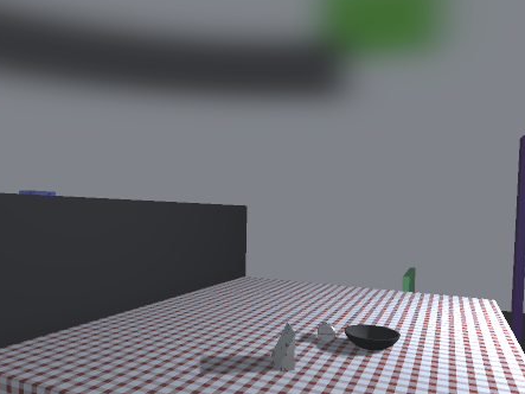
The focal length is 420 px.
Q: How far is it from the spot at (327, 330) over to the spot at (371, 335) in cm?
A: 8.1
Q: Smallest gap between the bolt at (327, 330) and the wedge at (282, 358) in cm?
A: 9.3
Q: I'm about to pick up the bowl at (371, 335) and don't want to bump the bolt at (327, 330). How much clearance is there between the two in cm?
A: 1.5
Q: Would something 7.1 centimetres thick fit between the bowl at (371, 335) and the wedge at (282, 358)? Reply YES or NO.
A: YES
